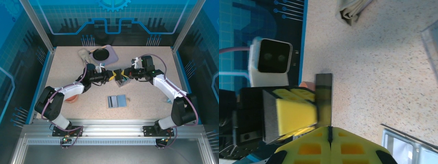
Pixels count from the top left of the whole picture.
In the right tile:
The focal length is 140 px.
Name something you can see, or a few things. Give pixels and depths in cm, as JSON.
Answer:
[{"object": "credit card", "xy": [325, 95], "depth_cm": 12.6}]

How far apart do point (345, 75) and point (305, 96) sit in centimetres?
26.7

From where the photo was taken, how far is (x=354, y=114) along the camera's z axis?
0.370m

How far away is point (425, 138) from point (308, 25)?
1.962 feet

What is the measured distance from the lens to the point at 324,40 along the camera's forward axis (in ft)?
1.690

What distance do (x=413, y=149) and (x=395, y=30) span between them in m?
0.216

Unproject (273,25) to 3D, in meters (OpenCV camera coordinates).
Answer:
(-0.266, -0.273, 0.681)

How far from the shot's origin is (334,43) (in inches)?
18.07

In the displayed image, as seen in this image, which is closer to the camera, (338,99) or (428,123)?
(428,123)

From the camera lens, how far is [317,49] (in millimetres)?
562

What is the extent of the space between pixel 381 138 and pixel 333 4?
420mm

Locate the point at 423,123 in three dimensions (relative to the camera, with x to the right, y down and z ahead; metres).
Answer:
(0.154, 0.067, 0.227)

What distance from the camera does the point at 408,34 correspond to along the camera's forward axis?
25.2 cm

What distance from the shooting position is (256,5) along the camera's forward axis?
634 millimetres

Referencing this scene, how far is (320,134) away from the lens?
0.081 m

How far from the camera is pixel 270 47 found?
17.7cm

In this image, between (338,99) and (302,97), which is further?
(338,99)

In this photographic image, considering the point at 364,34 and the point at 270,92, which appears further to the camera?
the point at 364,34
